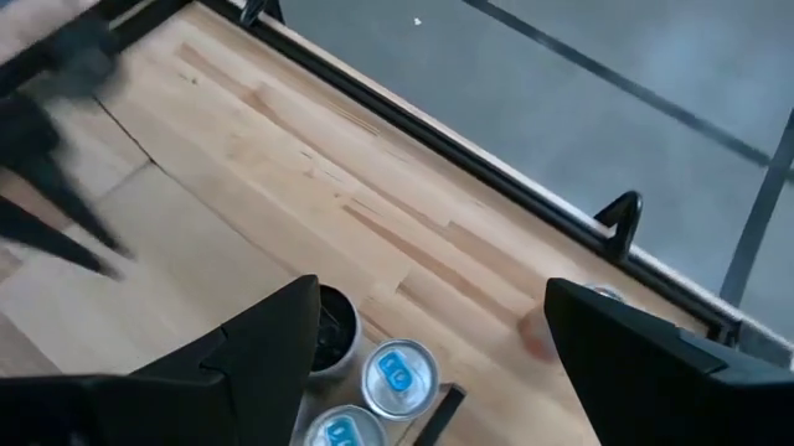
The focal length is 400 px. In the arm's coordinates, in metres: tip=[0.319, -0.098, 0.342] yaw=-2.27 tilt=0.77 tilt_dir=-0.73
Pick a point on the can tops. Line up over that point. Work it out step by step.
Can tops: pixel (397, 372)
Where the gripper would land: (413, 353)
Error right in the picture ≈ -0.010 m
Error up in the picture ≈ -0.011 m
Picture right, in the arm's axes = (cos(yaw), sin(yaw)) = (cos(-2.27), sin(-2.27)) = (-0.644, -0.765)
Picture up, in the arm's axes = (-sin(yaw), cos(yaw)) = (0.765, -0.644)
Move = error right * picture right + error up * picture up = -0.010 * (-0.644, -0.765) + (-0.011) * (0.765, -0.644) = (-0.002, 0.015) m
Target = tip + move = (0.319, -0.098) + (-0.002, 0.015) = (0.317, -0.083) m
Distance to move = sqrt((-0.002)^2 + 0.015^2) = 0.015 m
Lined up before moving (within 0.02 m)? 0.015 < 0.02, so yes
